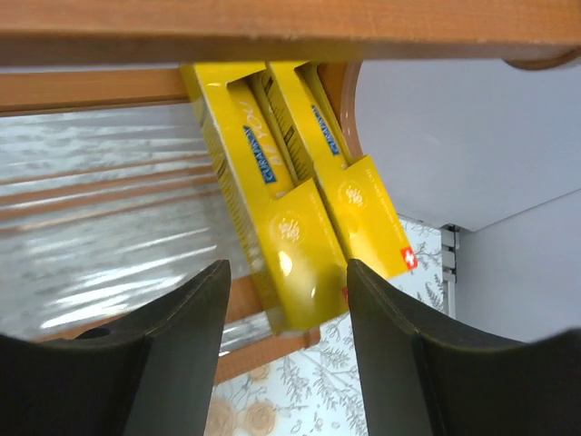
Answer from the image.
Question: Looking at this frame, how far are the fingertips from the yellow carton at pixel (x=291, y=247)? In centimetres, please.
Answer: 0.9

